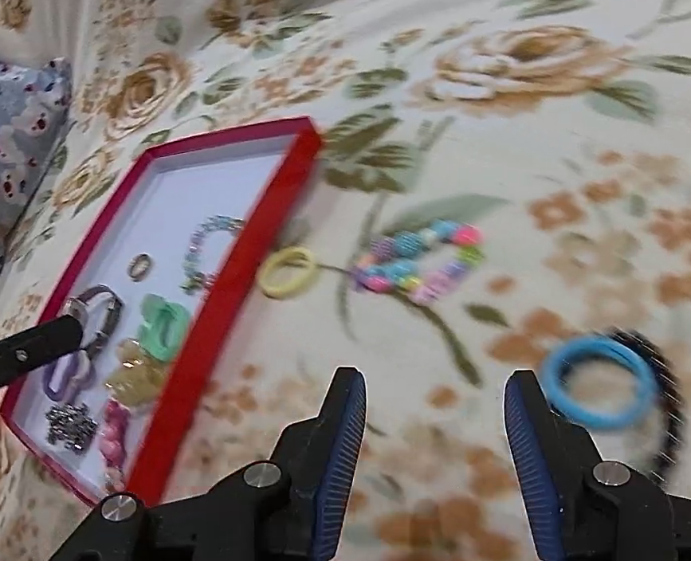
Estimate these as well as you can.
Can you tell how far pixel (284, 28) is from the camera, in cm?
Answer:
about 54.6 centimeters
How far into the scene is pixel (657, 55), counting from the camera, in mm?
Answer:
about 244 millimeters
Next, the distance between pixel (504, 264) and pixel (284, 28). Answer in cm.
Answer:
about 47.0 centimeters
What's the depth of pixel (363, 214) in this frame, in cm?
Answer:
about 29.4 centimeters
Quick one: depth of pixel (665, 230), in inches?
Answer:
about 7.2 inches
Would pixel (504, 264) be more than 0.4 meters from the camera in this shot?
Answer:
no
